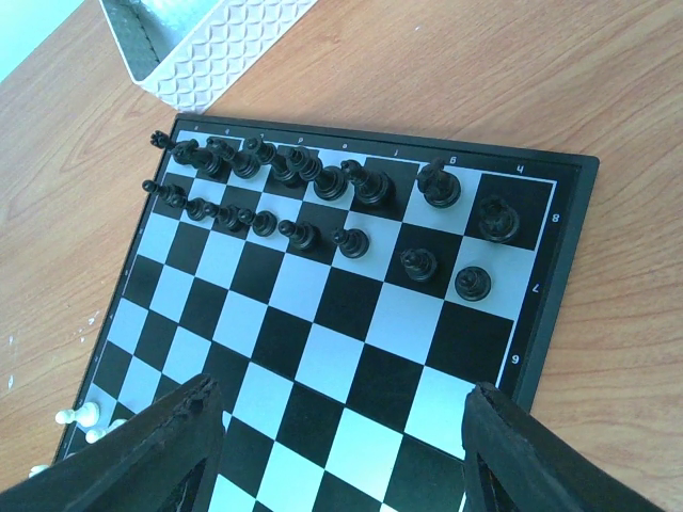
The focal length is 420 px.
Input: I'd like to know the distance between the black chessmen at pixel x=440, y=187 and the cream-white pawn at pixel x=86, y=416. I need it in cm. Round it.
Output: 27
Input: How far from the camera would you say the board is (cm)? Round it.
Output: 21
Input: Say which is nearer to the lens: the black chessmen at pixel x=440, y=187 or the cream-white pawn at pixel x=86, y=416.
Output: black chessmen
